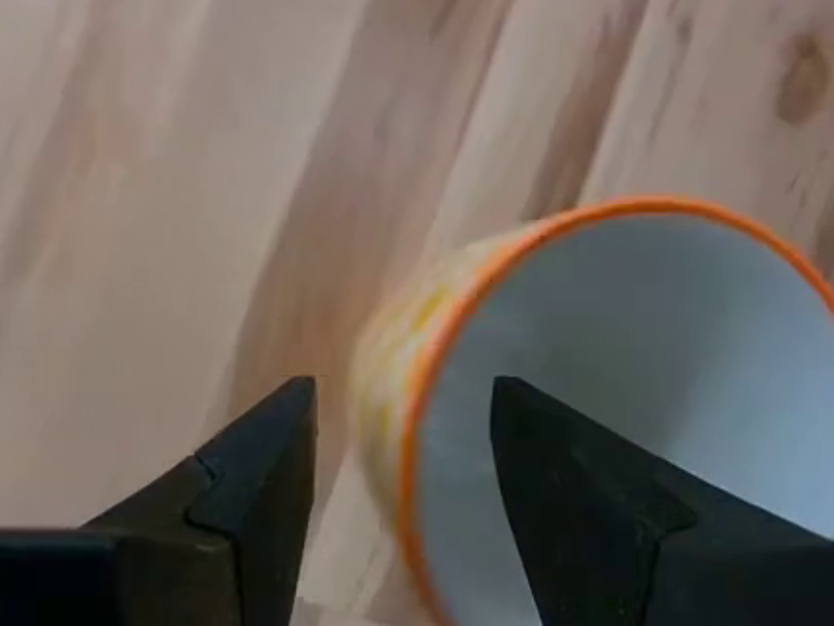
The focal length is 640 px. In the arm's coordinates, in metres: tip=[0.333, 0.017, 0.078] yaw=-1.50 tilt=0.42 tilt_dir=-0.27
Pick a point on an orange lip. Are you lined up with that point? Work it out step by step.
Orange lip: pixel (532, 244)
Going straight down, the gripper lands at: (414, 407)
Error right in the image: about 0.014 m
Error up in the image: about 0.026 m
Image right, in the arm's axes = (cos(yaw), sin(yaw)) = (cos(-1.50), sin(-1.50)) = (0.071, -0.997)
Image up, in the arm's axes = (-sin(yaw), cos(yaw)) = (0.997, 0.071)
Move = error right * image right + error up * image up = 0.014 * (0.071, -0.997) + 0.026 * (0.997, 0.071) = (0.027, -0.012) m
New position = tip + move = (0.333, 0.017) + (0.027, -0.012) = (0.360, 0.005) m
Length of the move = sqrt(0.027^2 + (-0.012)^2) = 0.030 m
Lined up (within 0.02 m)? 0.030 >= 0.02, so no
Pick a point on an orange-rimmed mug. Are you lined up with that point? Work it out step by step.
Orange-rimmed mug: pixel (640, 303)
Going straight down, the gripper lands at: (414, 407)
Error right in the image: about 0.054 m
Error up in the image: about 0.018 m
Image right, in the arm's axes = (cos(yaw), sin(yaw)) = (cos(-1.50), sin(-1.50)) = (0.071, -0.997)
Image up, in the arm's axes = (-sin(yaw), cos(yaw)) = (0.997, 0.071)
Move = error right * image right + error up * image up = 0.054 * (0.071, -0.997) + 0.018 * (0.997, 0.071) = (0.022, -0.053) m
New position = tip + move = (0.333, 0.017) + (0.022, -0.053) = (0.355, -0.036) m
Length of the move = sqrt(0.022^2 + (-0.053)^2) = 0.057 m
Lined up (within 0.02 m)? 0.057 >= 0.02, so no
